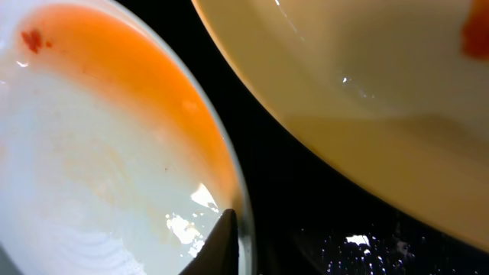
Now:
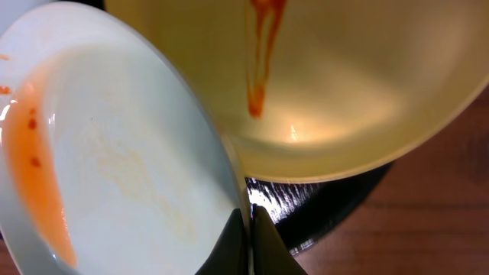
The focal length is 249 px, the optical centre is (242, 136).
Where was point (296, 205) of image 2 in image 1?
out of view
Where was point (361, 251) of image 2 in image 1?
out of view
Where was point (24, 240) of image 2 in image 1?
out of view
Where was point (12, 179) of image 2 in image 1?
out of view
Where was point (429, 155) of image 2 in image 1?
out of view
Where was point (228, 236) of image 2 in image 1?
on the gripper
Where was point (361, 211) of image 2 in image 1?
out of view
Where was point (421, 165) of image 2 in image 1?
out of view
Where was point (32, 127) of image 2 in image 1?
out of view
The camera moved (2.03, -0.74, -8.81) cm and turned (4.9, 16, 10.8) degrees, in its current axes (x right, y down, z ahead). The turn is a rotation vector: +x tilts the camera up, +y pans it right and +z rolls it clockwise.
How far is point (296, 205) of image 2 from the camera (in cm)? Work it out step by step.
Match in image 1: out of view, so can't triangulate
Depth by eye ~ 17.2 cm
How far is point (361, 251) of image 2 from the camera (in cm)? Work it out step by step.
Match in image 1: out of view, so can't triangulate
Depth by eye ~ 18.3 cm
